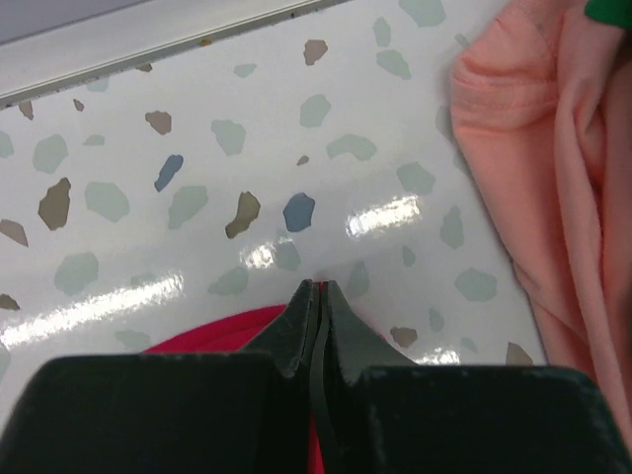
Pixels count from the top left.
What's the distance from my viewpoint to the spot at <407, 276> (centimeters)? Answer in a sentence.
I'd estimate 15.8 centimeters.
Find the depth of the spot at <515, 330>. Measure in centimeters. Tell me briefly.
Approximately 16.0 centimeters.
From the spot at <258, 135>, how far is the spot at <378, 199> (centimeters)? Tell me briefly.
Approximately 5.4 centimeters.
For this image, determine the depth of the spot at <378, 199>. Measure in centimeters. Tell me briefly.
Depth: 15.6 centimeters.
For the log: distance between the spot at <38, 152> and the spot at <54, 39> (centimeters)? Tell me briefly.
Just about 4.4 centimeters.
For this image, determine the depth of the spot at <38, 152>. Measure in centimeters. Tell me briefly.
Looks like 15.0 centimeters.
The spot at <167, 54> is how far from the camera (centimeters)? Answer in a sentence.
It's about 15.2 centimeters away.
